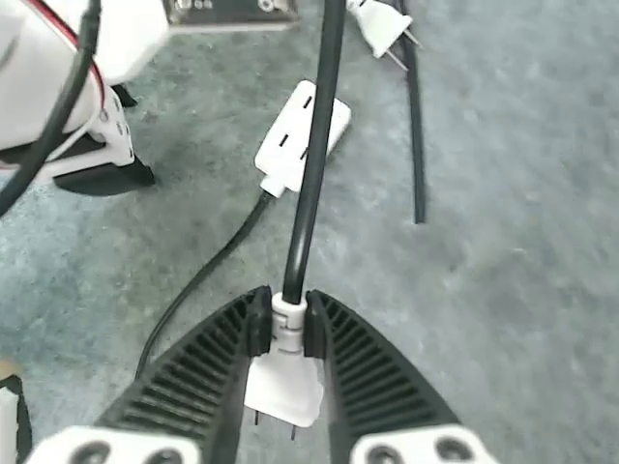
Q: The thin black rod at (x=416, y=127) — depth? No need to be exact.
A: The range from the camera to the thin black rod at (x=416, y=127) is 0.23 metres.
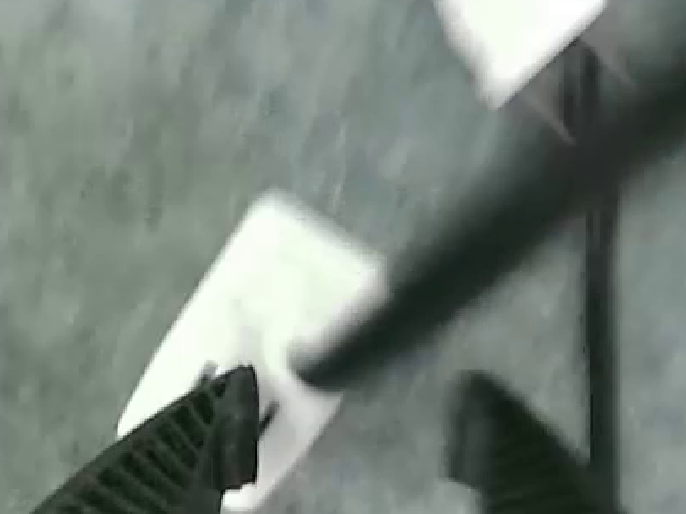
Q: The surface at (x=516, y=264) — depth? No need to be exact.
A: The range from the camera to the surface at (x=516, y=264) is 0.15 metres.
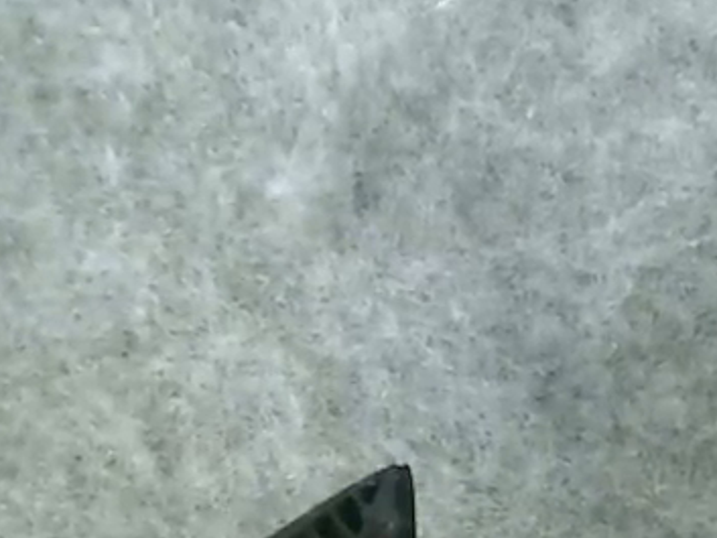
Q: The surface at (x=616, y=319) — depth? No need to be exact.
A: The range from the camera to the surface at (x=616, y=319) is 0.16 metres.
